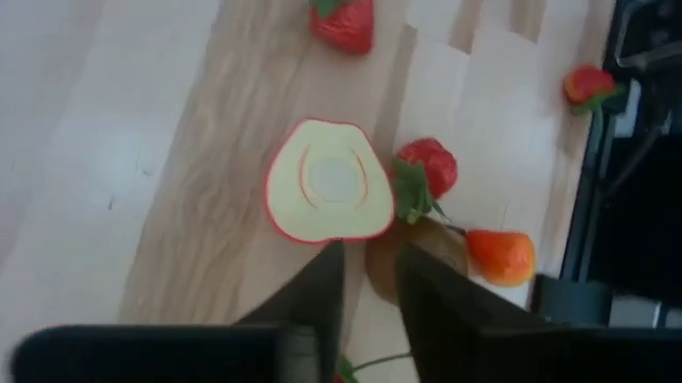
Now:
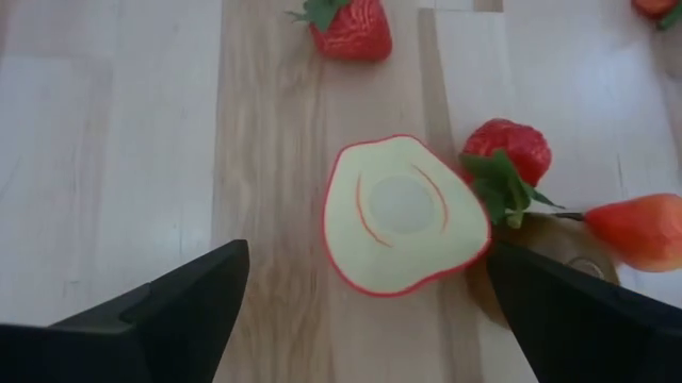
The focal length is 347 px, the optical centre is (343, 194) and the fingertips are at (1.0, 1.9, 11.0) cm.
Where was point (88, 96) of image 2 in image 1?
out of view
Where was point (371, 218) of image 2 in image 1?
[307, 182]
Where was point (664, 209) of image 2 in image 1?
[517, 244]
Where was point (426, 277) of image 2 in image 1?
[332, 238]
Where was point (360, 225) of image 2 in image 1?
[297, 185]
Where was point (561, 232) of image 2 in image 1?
[441, 238]
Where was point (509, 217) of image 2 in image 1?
[409, 214]
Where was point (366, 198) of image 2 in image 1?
[308, 165]
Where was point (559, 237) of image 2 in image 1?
[439, 241]
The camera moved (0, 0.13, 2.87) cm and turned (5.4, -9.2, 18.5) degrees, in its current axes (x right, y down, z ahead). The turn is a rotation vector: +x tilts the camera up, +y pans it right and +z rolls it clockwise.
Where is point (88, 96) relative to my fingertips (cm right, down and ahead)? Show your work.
Match in image 1: out of view, so can't triangulate
Estimated depth ≈ 14.2 cm
Right of the camera ≈ -10.6 cm
Down from the camera ≈ -4.1 cm
Offset = (right, down, depth) - fingertips = (-10.6, -4.1, 14.2) - (1.0, 1.9, 11.0) = (-11.6, -6.0, 3.2) cm
If I closed now, would that point be between the fingertips? no
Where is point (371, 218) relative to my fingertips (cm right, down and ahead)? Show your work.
Match in image 1: (307, 182)
Lens distortion: small
With the camera's turn undone = (307, 182) rotated by (-5.4, 9.2, -18.5) degrees = (365, 217)
Disparity in x = 365 - 371 = -6 px, too small to triangulate
Estimated depth ≈ 11.3 cm
Right of the camera = (x - centre x) × depth / focal length = (371 - 343) × 11.3 / 347 = 0.9 cm
Down from the camera = (y - centre y) × depth / focal length = (218 - 194) × 11.3 / 347 = 0.8 cm
Offset = (right, down, depth) - fingertips = (0.9, 0.8, 11.3) - (1.0, 1.9, 11.0) = (-0.1, -1.1, 0.3) cm
If I closed now, would that point be between the fingertips? maybe
